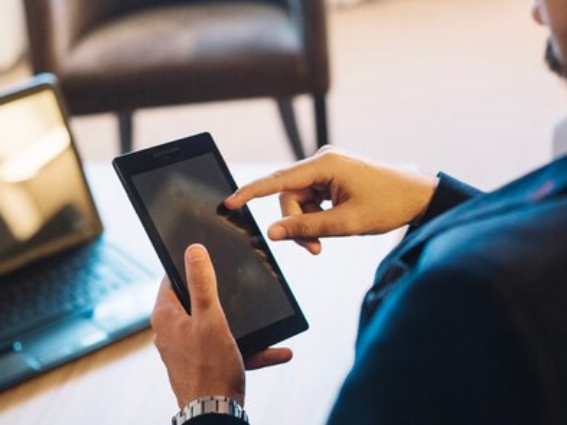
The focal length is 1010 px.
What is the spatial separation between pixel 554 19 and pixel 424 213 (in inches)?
17.5

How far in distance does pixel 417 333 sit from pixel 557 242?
0.31 feet

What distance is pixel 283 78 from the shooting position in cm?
217

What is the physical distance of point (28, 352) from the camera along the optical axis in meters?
1.19

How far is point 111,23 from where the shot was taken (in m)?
2.41

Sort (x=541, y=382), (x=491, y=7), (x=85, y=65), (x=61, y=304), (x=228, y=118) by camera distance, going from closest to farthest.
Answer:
(x=541, y=382) < (x=61, y=304) < (x=85, y=65) < (x=228, y=118) < (x=491, y=7)

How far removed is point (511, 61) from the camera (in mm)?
2992

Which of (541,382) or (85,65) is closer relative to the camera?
(541,382)

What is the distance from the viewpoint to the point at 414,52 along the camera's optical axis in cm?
313

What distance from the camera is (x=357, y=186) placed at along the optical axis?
3.59ft

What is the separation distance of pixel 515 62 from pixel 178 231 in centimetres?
216

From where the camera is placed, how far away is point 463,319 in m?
0.57

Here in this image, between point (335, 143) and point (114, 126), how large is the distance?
25.8 inches

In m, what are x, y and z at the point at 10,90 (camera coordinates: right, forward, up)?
(-0.36, 1.33, 0.16)

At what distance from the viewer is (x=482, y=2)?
11.3 feet

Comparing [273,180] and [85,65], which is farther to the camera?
[85,65]

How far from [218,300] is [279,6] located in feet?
5.08

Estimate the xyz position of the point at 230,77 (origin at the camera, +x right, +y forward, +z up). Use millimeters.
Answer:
(-115, 2177, 291)

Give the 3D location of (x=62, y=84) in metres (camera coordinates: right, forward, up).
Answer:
(-0.48, 2.18, 0.28)

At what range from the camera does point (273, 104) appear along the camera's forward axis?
2907 millimetres

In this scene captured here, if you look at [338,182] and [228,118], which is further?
[228,118]

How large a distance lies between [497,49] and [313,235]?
216 centimetres

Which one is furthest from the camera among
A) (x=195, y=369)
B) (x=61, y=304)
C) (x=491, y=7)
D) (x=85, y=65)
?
(x=491, y=7)
